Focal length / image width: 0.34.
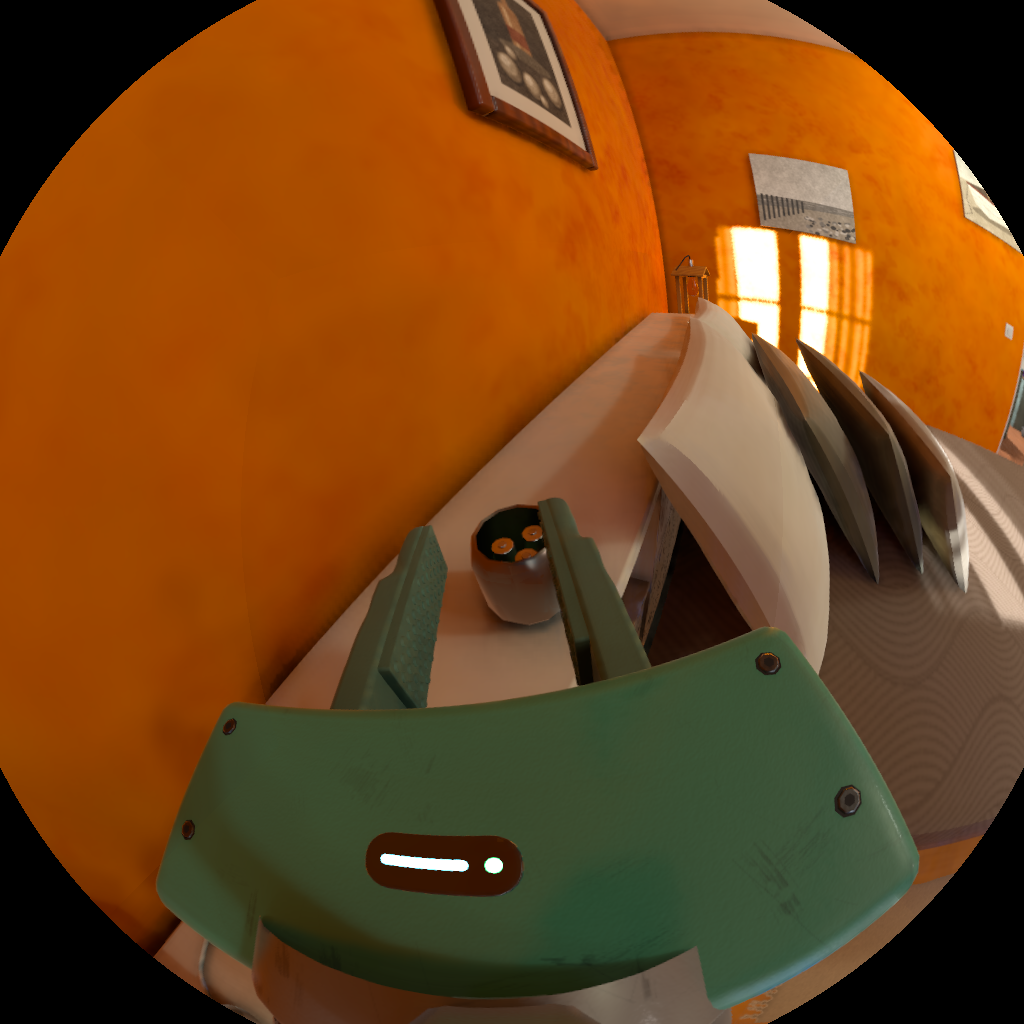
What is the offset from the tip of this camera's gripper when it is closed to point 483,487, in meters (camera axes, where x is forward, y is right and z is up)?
(0.205, -0.020, 0.030)

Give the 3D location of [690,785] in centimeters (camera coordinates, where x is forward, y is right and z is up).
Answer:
(2.7, 2.0, -3.1)

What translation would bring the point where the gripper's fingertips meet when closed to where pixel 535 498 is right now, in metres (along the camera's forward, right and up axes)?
(0.172, 0.031, 0.017)

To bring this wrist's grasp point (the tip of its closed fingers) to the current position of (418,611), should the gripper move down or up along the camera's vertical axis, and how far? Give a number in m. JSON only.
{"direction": "down", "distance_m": 0.025}

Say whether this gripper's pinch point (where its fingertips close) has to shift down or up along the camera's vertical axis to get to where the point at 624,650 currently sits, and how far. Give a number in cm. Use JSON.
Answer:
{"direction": "down", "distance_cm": 2.2}

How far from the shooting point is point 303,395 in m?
0.207

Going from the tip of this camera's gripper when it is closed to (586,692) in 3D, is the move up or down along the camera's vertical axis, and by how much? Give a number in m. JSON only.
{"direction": "down", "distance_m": 0.021}

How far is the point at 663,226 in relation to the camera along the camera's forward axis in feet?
4.085

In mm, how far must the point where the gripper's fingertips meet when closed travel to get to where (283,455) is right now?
168

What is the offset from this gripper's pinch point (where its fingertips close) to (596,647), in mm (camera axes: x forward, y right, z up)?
(-82, 26, -22)

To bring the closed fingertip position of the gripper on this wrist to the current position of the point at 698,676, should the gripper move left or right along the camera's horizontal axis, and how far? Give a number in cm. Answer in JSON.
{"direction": "right", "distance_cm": 3.5}

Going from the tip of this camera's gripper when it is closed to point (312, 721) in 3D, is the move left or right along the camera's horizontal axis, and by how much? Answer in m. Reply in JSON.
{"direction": "left", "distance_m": 0.025}

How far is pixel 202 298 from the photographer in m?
0.121

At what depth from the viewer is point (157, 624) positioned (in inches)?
5.07

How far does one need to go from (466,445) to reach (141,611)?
34.4 centimetres

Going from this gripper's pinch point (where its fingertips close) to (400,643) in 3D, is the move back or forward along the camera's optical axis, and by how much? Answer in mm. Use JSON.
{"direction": "back", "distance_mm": 67}

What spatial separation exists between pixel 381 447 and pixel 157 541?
0.196 m

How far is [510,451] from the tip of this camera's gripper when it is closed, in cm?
26.5

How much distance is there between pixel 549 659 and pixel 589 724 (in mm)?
165

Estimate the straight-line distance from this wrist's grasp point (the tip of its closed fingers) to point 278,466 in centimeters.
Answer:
16.8
